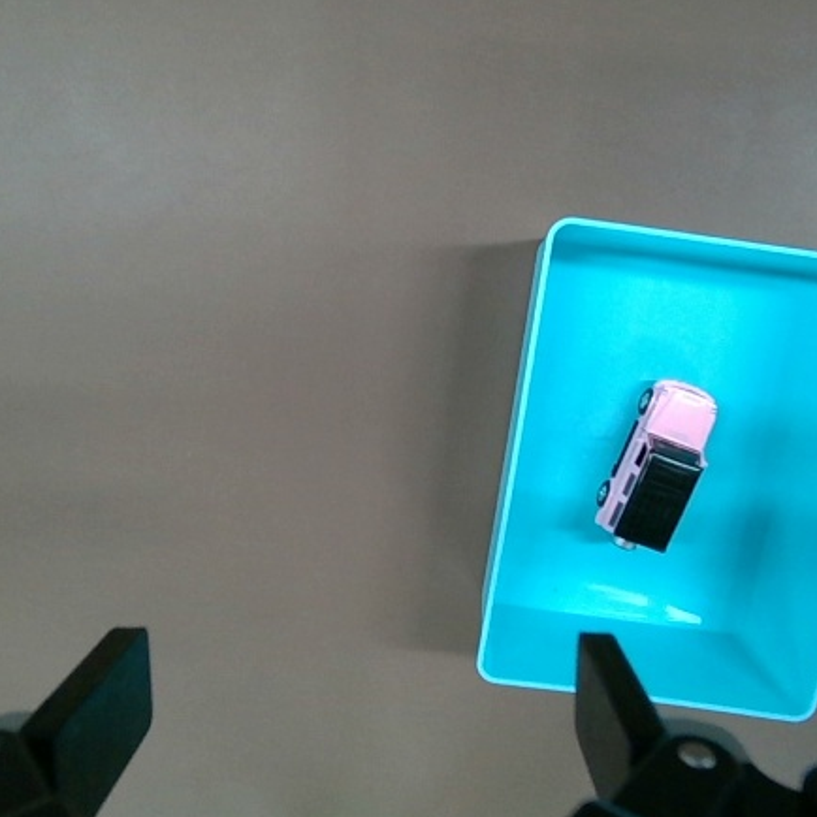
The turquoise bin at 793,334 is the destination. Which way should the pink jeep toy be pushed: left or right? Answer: right
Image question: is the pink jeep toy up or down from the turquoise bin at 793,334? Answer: down
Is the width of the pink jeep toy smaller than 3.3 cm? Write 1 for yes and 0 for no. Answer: 0
